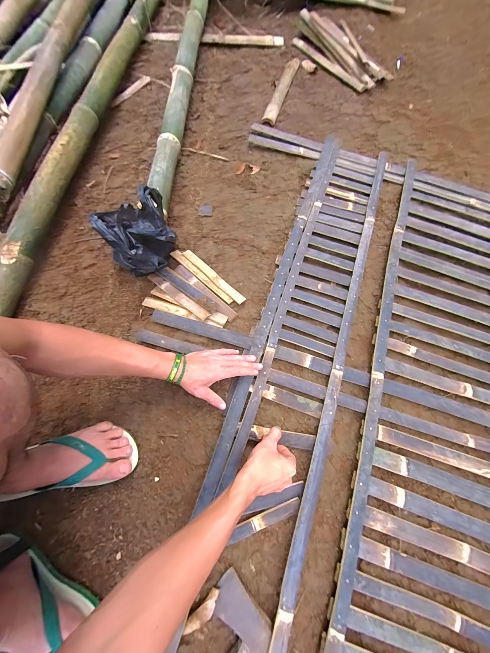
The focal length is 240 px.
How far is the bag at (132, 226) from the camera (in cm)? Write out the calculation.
Endpoints: (120, 204), (158, 271)
True size: about 17.7 cm
Size in pixels = sqrt((158 - 120)^2 + (271 - 204)^2) = 77 px
Distance = focal length * true size / size in pixels = 240 * 17.7 / 77 = 55.2 cm
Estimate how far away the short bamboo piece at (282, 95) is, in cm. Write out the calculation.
Endpoints: (295, 57), (267, 124)
True size: about 26.8 cm
Size in pixels = sqrt((295 - 267)^2 + (124 - 57)^2) = 73 px
Distance = focal length * true size / size in pixels = 240 * 26.8 / 73 = 88.1 cm
